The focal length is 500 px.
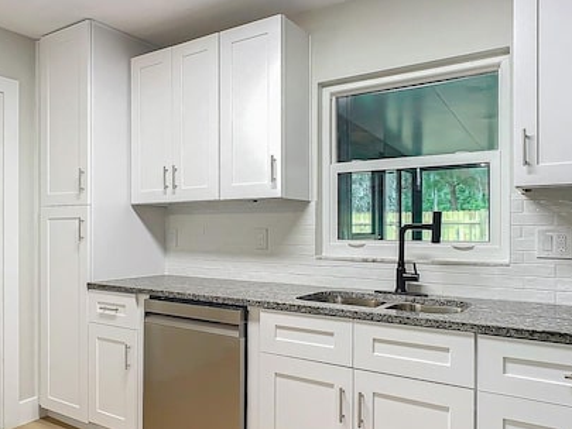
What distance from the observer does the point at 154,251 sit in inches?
132

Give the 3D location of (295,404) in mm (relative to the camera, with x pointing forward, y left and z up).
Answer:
(2172, -39, -825)

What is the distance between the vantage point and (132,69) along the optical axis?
3143 millimetres

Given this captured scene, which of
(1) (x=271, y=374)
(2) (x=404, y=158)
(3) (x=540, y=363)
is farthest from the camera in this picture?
(2) (x=404, y=158)

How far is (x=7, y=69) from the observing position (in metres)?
3.03

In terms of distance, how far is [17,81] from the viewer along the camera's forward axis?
308cm

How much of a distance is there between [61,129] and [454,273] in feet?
7.97

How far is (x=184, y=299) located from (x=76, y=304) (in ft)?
2.91

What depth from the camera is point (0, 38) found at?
299 cm

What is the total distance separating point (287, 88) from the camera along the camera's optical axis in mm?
2659

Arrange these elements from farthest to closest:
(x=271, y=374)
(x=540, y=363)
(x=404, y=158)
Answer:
(x=404, y=158), (x=271, y=374), (x=540, y=363)

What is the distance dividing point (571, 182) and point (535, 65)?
462 millimetres

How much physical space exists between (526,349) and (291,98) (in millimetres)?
1635

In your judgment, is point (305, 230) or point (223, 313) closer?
point (223, 313)

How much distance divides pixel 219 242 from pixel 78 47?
58.3 inches

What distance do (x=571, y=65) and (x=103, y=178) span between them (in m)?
2.42

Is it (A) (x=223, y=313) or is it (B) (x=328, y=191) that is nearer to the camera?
(A) (x=223, y=313)

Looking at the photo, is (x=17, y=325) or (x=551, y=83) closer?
(x=551, y=83)

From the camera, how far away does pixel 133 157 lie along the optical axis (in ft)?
10.3

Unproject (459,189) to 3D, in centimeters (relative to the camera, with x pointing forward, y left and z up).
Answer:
(257, -85, 12)

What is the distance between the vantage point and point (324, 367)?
2.10 metres

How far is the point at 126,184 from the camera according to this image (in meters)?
3.15

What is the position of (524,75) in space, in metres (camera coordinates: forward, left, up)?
(2.02, -0.91, 0.53)
